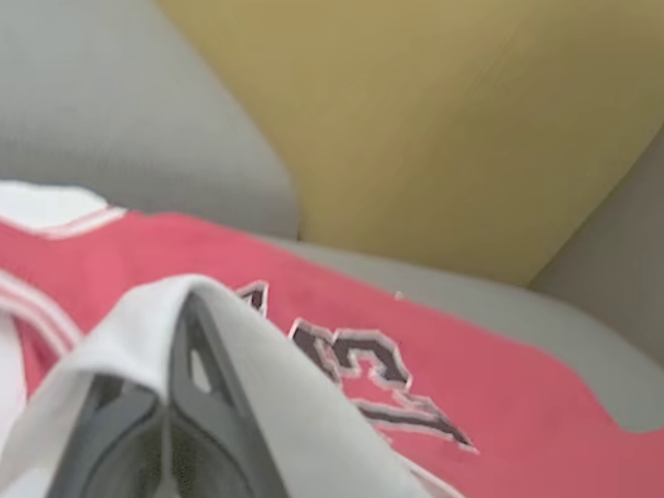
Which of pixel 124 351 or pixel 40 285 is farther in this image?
pixel 40 285

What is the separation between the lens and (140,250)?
1.159ft

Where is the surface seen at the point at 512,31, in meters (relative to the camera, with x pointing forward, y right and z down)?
(0.649, 0.162, -0.201)

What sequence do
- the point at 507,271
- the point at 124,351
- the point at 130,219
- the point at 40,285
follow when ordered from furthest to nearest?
the point at 507,271, the point at 130,219, the point at 40,285, the point at 124,351

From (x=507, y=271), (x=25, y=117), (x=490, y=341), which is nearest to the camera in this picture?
(x=490, y=341)

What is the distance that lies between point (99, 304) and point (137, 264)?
6.1 centimetres

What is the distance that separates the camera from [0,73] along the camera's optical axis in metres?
0.53

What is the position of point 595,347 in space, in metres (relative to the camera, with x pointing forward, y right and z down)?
(0.657, 0.234, 0.091)

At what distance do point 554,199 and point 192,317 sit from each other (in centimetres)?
74.4

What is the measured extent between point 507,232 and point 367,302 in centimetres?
41.0

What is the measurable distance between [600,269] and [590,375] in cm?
33.4

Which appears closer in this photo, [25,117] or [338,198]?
[25,117]

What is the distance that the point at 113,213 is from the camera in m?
0.39

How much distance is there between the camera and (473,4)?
662 millimetres

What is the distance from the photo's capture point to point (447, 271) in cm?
78.2

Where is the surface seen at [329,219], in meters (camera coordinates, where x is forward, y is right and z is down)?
(0.756, -0.005, -0.034)

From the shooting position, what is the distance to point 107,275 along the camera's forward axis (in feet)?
1.03

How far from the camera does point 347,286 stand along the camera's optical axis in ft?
1.37

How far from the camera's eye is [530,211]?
2.566 feet

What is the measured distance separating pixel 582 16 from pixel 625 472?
460mm

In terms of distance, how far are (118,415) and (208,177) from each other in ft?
1.87

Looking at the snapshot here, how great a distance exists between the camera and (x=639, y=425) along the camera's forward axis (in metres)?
0.53
